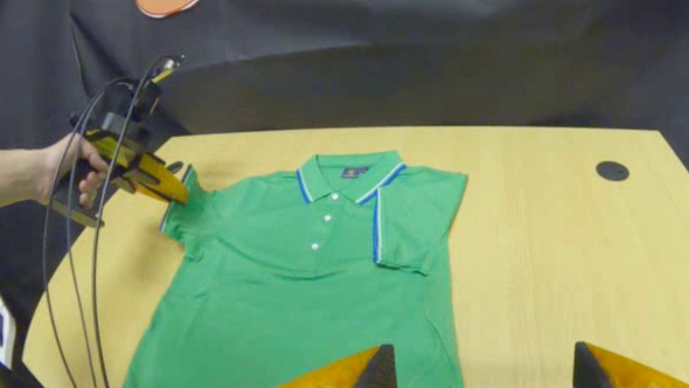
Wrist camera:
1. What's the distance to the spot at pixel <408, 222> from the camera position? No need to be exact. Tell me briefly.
Around 48 centimeters.
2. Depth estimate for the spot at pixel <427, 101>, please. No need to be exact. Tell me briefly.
Roughly 65 centimeters.
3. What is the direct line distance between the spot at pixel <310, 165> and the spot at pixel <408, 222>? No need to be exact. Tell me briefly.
~23 centimeters
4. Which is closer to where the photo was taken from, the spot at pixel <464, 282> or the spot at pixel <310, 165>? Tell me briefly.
The spot at pixel <464, 282> is the nearer one.
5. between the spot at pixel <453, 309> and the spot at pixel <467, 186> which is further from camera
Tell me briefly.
The spot at pixel <467, 186> is deeper.
